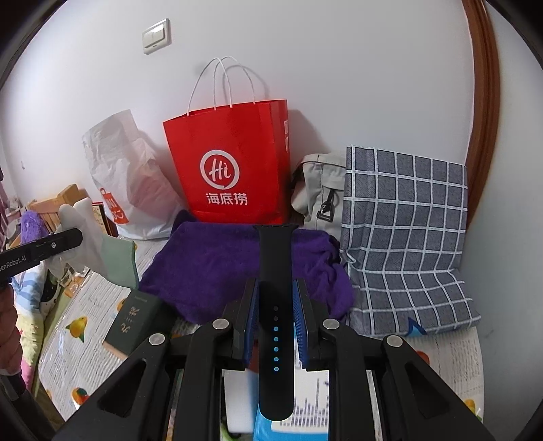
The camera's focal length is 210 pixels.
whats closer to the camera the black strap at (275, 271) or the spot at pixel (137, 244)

The black strap at (275, 271) is nearer the lens.

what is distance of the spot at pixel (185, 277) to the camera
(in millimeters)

The camera is 373 mm from the spot at pixel (185, 277).

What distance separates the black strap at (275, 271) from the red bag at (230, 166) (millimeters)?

That's roughly 298 mm.

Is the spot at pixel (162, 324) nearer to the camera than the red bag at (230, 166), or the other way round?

Pretty sure it's the spot at pixel (162, 324).

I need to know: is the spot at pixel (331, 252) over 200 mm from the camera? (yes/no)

Yes

